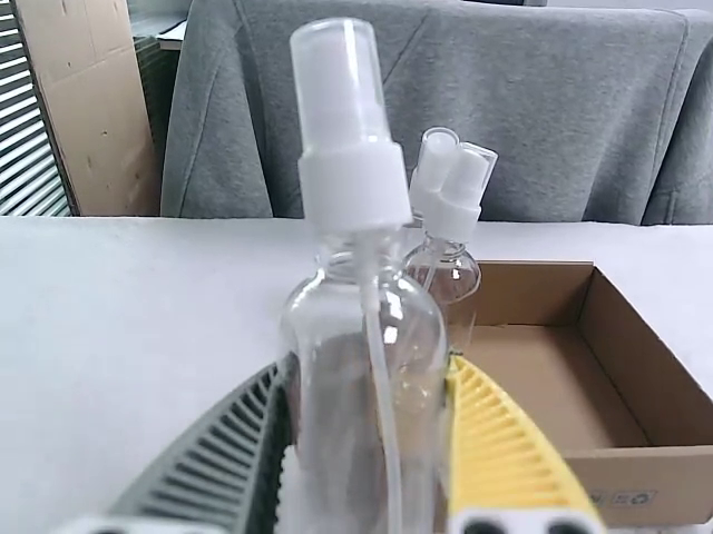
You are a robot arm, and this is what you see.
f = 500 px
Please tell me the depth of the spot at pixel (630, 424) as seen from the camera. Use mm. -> 320
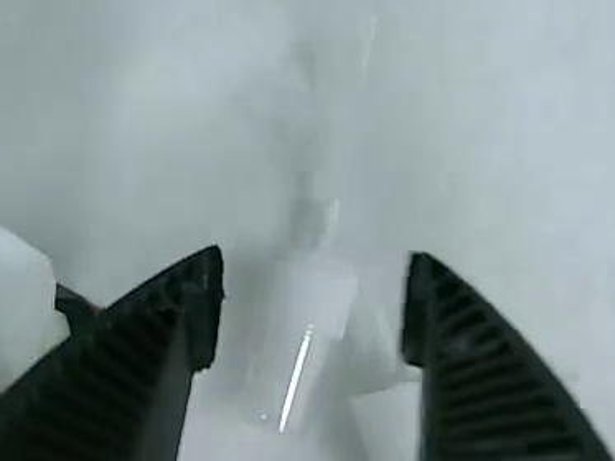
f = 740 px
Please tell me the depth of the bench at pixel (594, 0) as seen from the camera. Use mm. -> 245
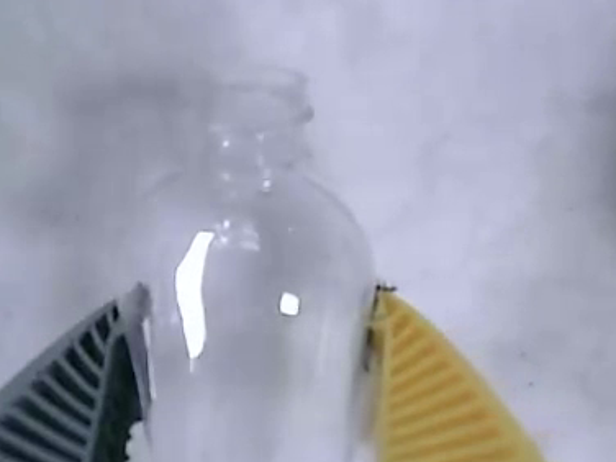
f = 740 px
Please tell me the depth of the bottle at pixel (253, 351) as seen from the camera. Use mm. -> 130
